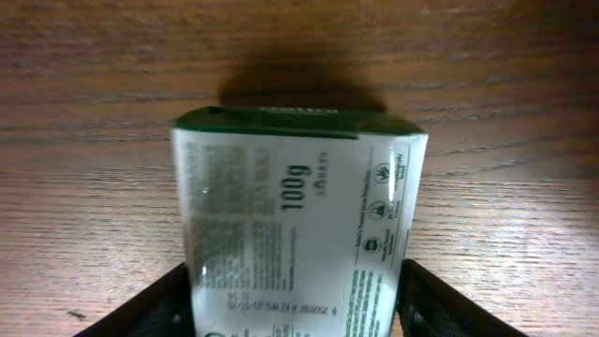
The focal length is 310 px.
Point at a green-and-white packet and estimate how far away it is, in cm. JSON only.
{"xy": [299, 225], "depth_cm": 6.9}
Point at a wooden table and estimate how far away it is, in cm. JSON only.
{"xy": [94, 65], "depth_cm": 8.8}
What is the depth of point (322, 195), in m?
0.067
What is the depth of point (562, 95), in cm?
8.6
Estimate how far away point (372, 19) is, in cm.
8.2
